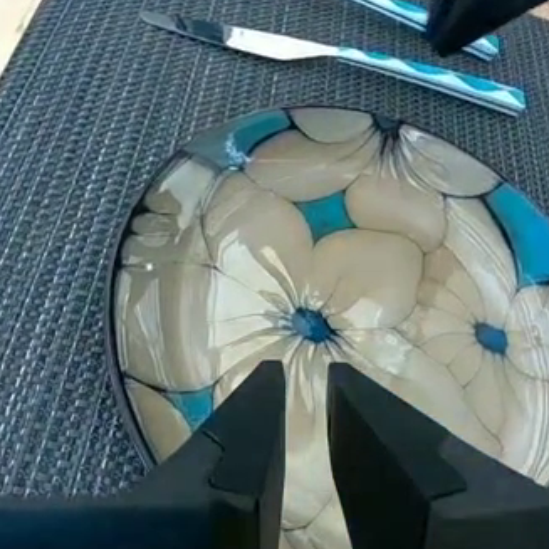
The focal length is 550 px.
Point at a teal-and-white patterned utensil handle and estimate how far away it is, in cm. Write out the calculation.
Position in the image: (470, 88)
Opposite edges: (342, 47), (524, 105)
Size in pixels = √((524 − 342)² + (105 − 47)²) = 191 px
Real size ≈ 11.6 cm
Depth = focal length × real size / size in pixels = 550 × 11.6 / 191 = 33.4 cm
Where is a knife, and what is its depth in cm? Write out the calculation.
Position in the image: (279, 47)
Opposite edges: (142, 12), (524, 102)
Size in pixels = √((524 − 142)² + (102 − 12)²) = 392 px
Real size ≈ 23.0 cm
Depth = focal length × real size / size in pixels = 550 × 23.0 / 392 = 32.3 cm
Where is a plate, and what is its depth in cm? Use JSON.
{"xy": [331, 242], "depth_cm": 23.7}
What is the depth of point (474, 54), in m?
0.35
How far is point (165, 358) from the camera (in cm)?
18.8
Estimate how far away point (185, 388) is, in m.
0.19
